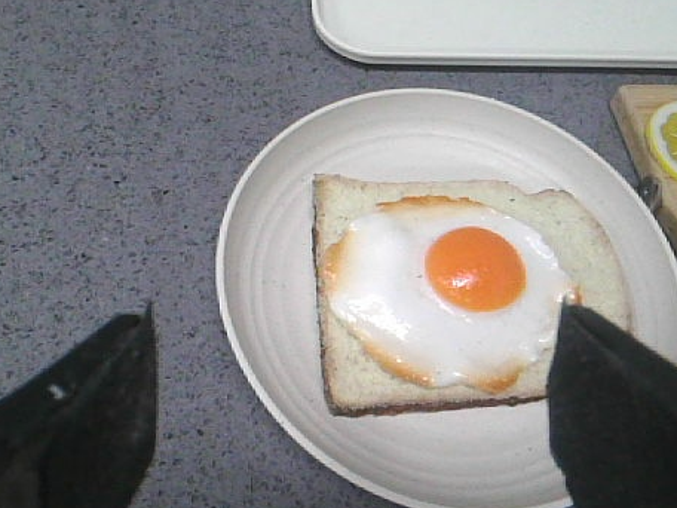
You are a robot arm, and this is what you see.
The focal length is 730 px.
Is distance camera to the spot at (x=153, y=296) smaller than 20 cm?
nope
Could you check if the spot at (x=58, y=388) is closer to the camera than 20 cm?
yep
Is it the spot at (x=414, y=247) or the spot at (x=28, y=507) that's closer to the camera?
the spot at (x=28, y=507)
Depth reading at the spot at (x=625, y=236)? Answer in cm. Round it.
34 cm
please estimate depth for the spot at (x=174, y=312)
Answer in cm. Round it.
31 cm
